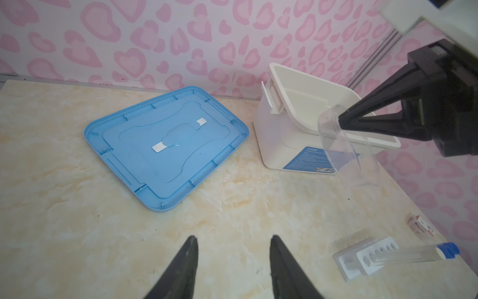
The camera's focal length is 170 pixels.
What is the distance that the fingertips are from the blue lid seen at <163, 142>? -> Approximately 339mm
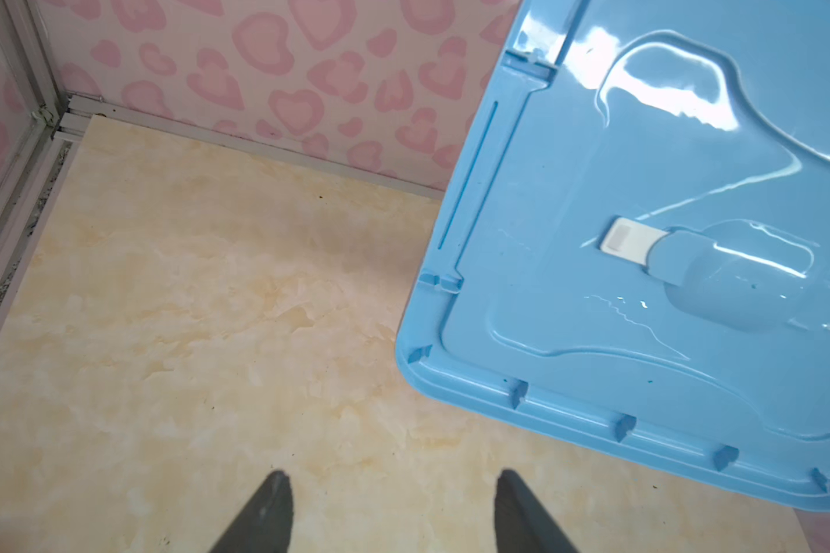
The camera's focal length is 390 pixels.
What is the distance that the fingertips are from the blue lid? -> Approximately 193mm
